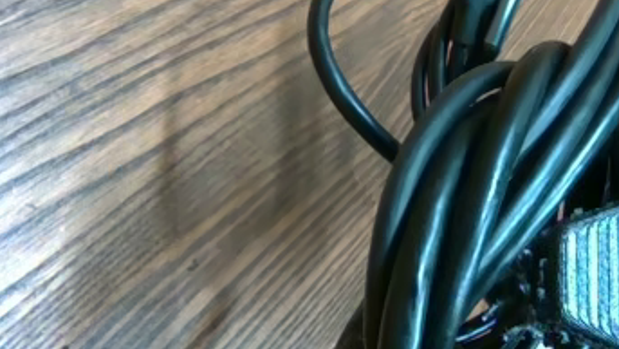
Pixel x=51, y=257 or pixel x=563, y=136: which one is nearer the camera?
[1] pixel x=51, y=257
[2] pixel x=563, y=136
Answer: 2
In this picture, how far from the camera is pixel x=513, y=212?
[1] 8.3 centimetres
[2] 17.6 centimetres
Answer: 1
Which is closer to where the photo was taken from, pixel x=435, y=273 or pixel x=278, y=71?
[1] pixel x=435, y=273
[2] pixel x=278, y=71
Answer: 1
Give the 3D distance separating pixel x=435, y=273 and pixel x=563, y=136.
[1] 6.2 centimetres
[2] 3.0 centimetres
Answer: 2
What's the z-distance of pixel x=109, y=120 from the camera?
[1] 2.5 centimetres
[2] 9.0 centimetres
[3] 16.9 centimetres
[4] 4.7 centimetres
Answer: 3
